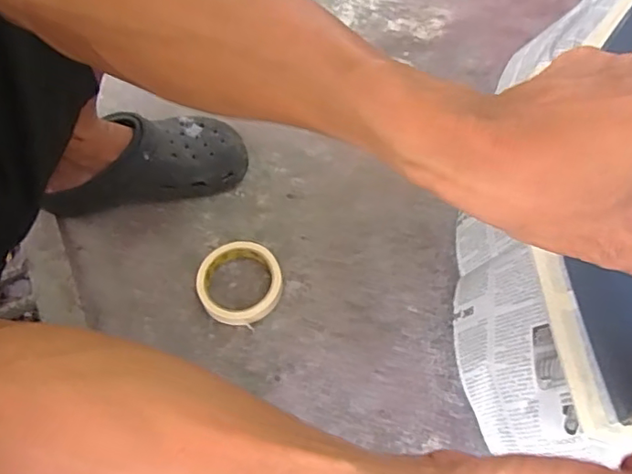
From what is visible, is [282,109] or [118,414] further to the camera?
[282,109]

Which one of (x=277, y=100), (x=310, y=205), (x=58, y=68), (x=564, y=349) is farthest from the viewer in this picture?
(x=310, y=205)

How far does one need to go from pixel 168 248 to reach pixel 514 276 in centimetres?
39.8

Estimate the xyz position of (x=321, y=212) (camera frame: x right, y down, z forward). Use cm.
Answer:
(0.6, -2.9, 70.5)

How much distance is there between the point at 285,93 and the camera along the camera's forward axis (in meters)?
0.265

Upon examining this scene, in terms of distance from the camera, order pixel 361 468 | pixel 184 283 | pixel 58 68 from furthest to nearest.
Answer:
pixel 184 283, pixel 58 68, pixel 361 468

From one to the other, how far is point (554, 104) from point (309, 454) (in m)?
0.180

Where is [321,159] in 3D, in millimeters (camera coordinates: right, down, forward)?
(8, -101, 751)

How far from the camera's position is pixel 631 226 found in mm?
232

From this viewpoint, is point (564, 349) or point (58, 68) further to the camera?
point (58, 68)

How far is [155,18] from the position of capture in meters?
0.257

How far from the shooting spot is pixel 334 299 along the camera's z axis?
64.0 centimetres

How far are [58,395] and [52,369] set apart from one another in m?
0.015

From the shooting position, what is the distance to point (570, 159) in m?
0.227

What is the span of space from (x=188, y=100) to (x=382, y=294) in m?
0.403

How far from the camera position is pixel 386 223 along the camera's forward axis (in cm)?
69.4

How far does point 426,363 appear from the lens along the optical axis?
0.597 metres

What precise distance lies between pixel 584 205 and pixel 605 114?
0.037 metres

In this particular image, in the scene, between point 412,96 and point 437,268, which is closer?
point 412,96

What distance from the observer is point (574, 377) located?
0.405 metres

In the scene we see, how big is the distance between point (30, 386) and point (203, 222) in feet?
1.498

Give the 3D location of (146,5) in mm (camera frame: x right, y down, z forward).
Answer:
(-75, -102, 256)

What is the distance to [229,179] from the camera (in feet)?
2.330
